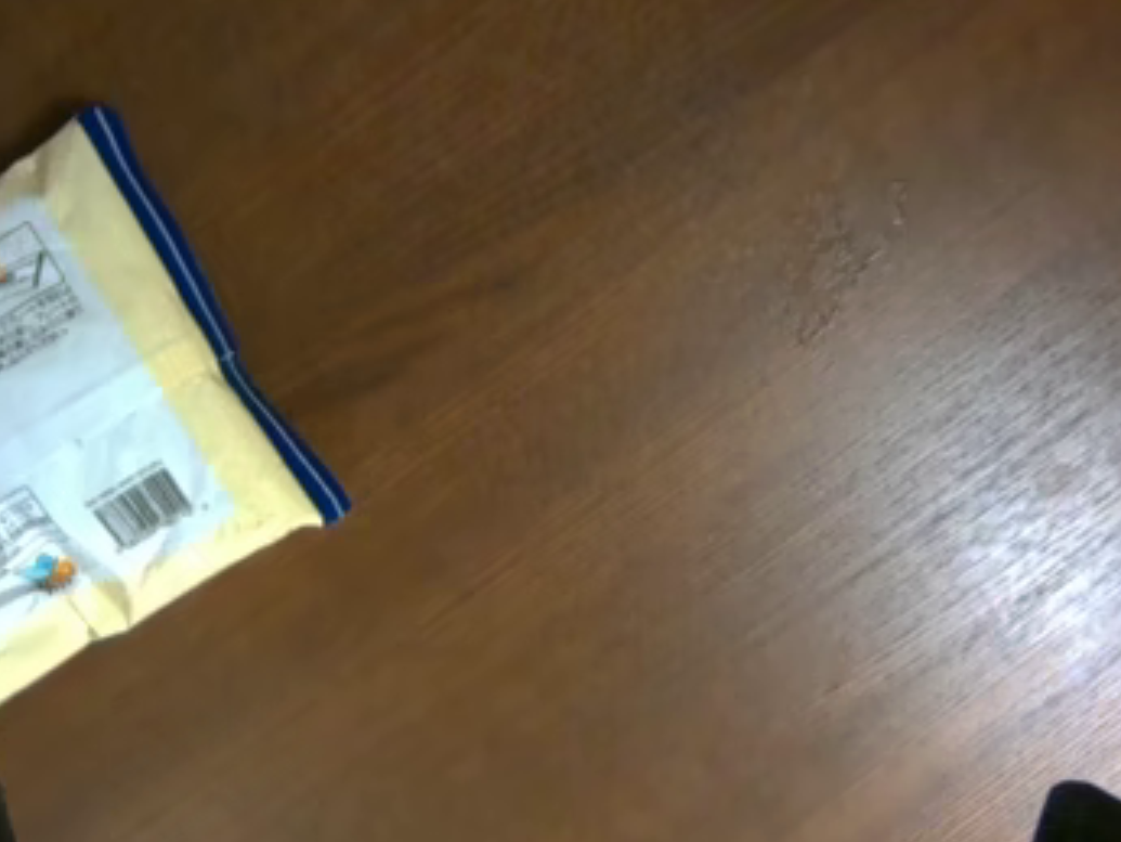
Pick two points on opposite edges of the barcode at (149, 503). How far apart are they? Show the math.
Real size: about 2.4 cm
Edges: (106, 528), (176, 488)
Size in the image = sqrt((176 - 106)^2 + (528 - 488)^2) = 81 px
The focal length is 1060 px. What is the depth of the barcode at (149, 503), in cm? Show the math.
Distance = focal length * real size / size in the image = 1060 * 2.4 / 81 = 31.4 cm
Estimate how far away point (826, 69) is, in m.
0.329
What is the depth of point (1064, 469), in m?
0.362
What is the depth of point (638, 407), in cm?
34.6
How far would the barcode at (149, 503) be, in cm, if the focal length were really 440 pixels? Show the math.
Distance = focal length * real size / size in the image = 440 * 2.4 / 81 = 13.0 cm
